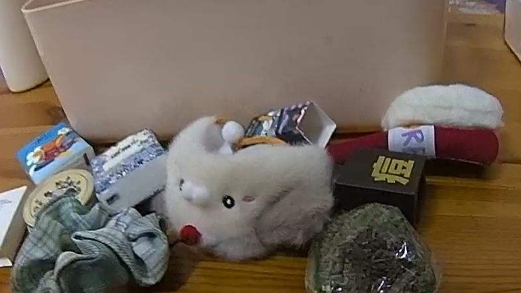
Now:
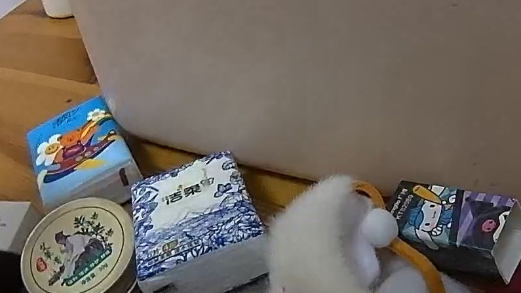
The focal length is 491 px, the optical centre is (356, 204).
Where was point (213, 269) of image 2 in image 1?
[140, 179]
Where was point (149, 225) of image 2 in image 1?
[101, 170]
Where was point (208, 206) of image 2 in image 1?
[135, 151]
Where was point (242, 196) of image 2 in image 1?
[154, 142]
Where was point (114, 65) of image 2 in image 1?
[72, 89]
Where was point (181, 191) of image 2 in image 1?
[120, 150]
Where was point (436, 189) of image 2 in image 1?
[270, 113]
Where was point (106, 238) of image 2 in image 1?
[77, 186]
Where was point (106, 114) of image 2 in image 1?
[70, 129]
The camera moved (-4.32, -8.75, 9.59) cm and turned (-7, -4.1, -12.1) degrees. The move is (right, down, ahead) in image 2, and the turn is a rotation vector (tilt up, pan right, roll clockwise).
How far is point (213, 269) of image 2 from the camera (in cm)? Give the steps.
In image 1: (140, 179)
Lens distortion: too large to triangulate
Depth ≈ 15.3 cm
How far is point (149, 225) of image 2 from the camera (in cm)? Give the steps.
In image 1: (101, 170)
Lens distortion: too large to triangulate
Depth ≈ 16.4 cm
